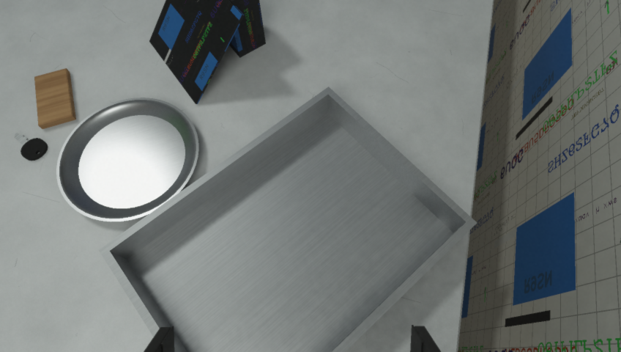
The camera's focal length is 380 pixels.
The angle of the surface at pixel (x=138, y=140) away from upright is 90°.
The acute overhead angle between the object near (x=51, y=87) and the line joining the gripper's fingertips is 70°.
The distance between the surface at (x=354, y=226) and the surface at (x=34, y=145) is 33.3 centimetres.
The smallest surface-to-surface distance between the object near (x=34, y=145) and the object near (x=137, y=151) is 2.5 centimetres.
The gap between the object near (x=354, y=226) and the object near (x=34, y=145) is 14.4 centimetres.
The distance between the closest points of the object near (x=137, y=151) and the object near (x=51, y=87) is 1.7 centimetres.
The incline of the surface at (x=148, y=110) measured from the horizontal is 24°.
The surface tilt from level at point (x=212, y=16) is 47°.
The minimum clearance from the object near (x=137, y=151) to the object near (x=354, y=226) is 1.1 centimetres.
